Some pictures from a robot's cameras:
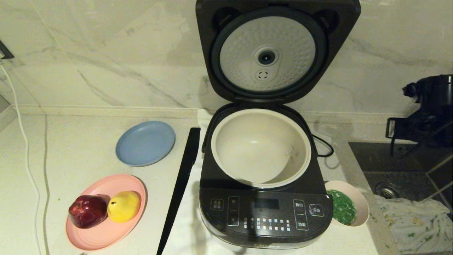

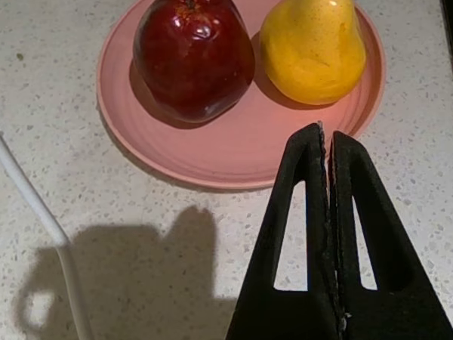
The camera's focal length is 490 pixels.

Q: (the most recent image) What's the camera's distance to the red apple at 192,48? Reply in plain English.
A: Seen from the camera, the red apple at 192,48 lies at a depth of 10.6 inches.
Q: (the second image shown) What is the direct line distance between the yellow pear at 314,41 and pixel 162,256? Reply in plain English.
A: Measured point to point, the yellow pear at 314,41 and pixel 162,256 are 6.0 inches apart.
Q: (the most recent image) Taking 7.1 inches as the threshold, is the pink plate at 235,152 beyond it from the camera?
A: Yes
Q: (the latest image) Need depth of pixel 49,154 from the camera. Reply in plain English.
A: The camera is separated from pixel 49,154 by 12.9 inches.
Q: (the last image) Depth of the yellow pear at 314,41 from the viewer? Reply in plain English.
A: The yellow pear at 314,41 has a depth from the camera of 11.0 inches.
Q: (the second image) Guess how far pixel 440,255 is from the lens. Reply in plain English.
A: Looking through the camera, pixel 440,255 is about 11.2 inches away.
